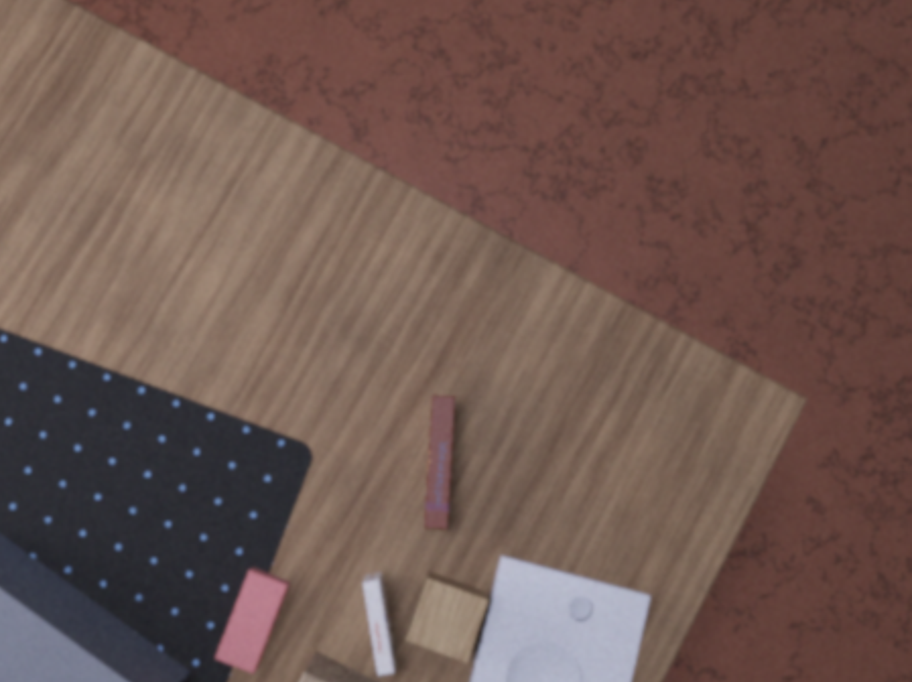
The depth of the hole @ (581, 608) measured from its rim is 0.9 centimeters.
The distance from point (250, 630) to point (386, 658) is 8.5 centimeters.
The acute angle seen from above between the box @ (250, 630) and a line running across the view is 70°.
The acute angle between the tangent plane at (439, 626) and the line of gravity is 90°.
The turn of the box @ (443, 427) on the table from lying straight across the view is 87°.
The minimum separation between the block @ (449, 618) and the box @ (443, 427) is 2.8 centimeters.
